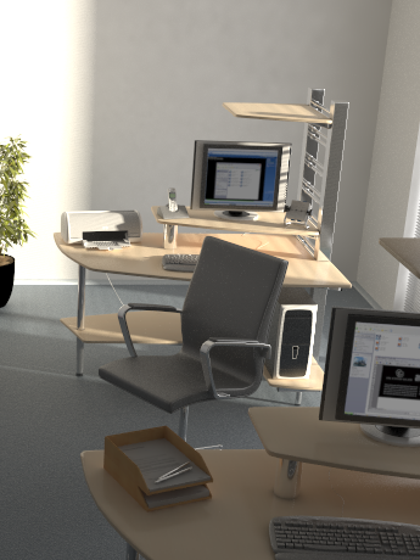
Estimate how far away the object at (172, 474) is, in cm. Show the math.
Edge pixels: (155, 480), (193, 464)
True size ≈ 12.7 cm
Size in the image = sqrt((193 - 155)^2 + (480 - 464)^2) = 41 px
Focal length ≈ 1080 px
Depth = focal length * true size / size in the image = 1080 * 12.7 / 41 = 334.5 cm
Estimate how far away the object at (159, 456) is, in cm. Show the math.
Edge pixels: (106, 469), (197, 453)
True size ≈ 29.1 cm
Size in the image = sqrt((197 - 106)^2 + (469 - 453)^2) = 92 px
Depth = focal length * true size / size in the image = 1080 * 29.1 / 92 = 341.6 cm
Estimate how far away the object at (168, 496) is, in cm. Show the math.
Edge pixels: (104, 465), (209, 498)
True size ≈ 34.8 cm
Size in the image = sqrt((209 - 104)^2 + (498 - 465)^2) = 110 px
Depth = focal length * true size / size in the image = 1080 * 34.8 / 110 = 341.7 cm
